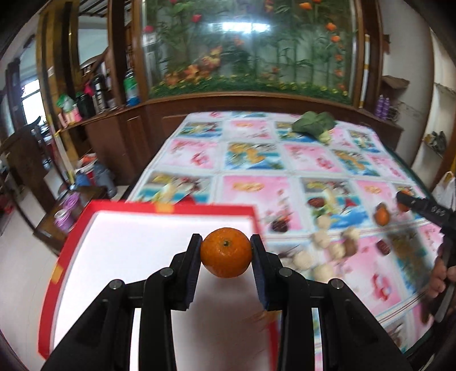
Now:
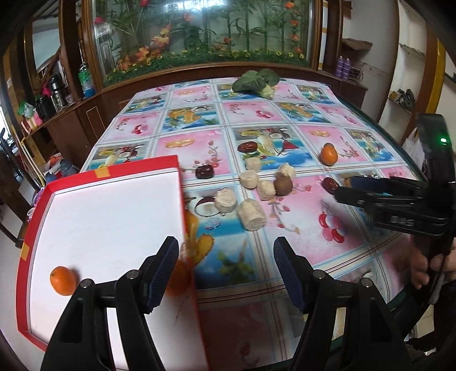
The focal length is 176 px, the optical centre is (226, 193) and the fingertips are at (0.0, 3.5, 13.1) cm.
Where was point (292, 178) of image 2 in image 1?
[357, 241]
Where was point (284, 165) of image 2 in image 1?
[351, 229]
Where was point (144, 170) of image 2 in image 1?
[216, 215]
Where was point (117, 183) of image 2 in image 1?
[182, 221]
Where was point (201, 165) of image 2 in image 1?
[278, 220]
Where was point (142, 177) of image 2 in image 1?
[212, 221]
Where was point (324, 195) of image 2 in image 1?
[377, 256]
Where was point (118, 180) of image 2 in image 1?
[183, 218]
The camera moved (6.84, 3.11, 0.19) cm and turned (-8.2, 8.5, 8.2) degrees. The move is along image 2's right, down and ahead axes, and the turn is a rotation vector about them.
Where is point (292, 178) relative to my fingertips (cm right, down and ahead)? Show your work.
In image 1: (357, 241)
Lens distortion: too large to triangulate
Estimated depth ≈ 20.8 cm
Right of the camera ≈ 8.2 cm
Down from the camera ≈ -1.9 cm
From the fingertips = (right, down, depth) − fingertips = (8.2, -1.9, 20.8) − (0.0, 3.5, 13.1) = (8.2, -5.4, 7.7) cm
Is that point where the fingertips would close? no
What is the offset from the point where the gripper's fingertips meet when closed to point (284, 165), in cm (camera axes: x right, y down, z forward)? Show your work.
In image 1: (351, 229)
Lens distortion: too large to triangulate
Estimated depth ≈ 21.1 cm
Right of the camera ≈ 7.3 cm
Down from the camera ≈ -3.4 cm
From the fingertips = (right, down, depth) − fingertips = (7.3, -3.4, 21.1) − (0.0, 3.5, 13.1) = (7.3, -6.9, 8.0) cm
Is that point where the fingertips would close? no
